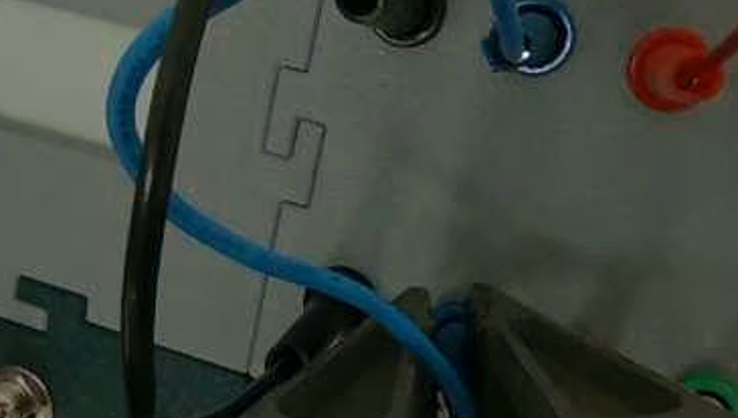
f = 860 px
Q: I need to know which is nearer the camera, the spot at pixel column 599, row 166 or the spot at pixel column 29, row 291.
A: The spot at pixel column 599, row 166
Q: Does the camera see the spot at pixel column 75, row 231 from a shorter distance than the spot at pixel column 536, row 239? (yes/no)
A: No
Q: What's the z-distance of the spot at pixel column 195, row 386 from the camera, in m?
A: About 0.178 meters
Q: Depth of the spot at pixel column 261, row 297 from the viewer, in m?
A: About 0.170 meters
